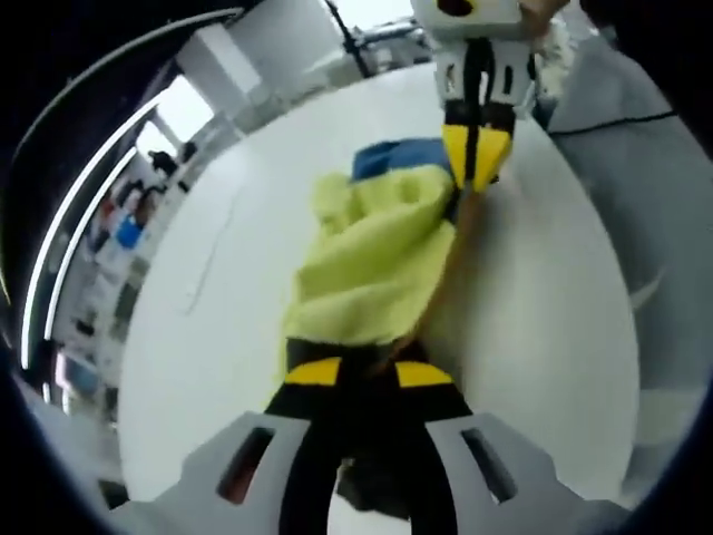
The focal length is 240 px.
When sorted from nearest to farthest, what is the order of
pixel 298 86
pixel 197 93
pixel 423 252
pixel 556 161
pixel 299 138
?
pixel 423 252 → pixel 556 161 → pixel 299 138 → pixel 197 93 → pixel 298 86

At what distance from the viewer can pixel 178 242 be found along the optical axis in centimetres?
54.4

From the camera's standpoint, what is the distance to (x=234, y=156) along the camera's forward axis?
71.3 centimetres

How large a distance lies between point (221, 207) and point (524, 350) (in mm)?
613

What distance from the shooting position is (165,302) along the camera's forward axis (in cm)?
40.5

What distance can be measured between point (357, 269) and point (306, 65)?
16.635ft

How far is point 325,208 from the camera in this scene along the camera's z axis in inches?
10.15

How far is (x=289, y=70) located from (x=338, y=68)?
9.522 ft

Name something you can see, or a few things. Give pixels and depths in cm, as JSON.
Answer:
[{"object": "white table", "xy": [212, 334], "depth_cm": 27.3}]

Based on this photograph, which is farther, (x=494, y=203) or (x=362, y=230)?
(x=494, y=203)

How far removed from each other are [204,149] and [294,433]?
2355mm

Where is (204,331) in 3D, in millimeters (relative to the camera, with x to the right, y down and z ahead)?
(-242, 106, 285)

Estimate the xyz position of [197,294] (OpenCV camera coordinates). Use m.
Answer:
(-0.298, 0.059, 0.342)

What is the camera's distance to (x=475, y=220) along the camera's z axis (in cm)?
20.3

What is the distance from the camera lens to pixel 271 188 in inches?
15.90

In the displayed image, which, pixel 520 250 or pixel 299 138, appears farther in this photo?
pixel 299 138

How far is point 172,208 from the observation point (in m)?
1.68

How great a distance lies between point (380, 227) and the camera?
16.6cm
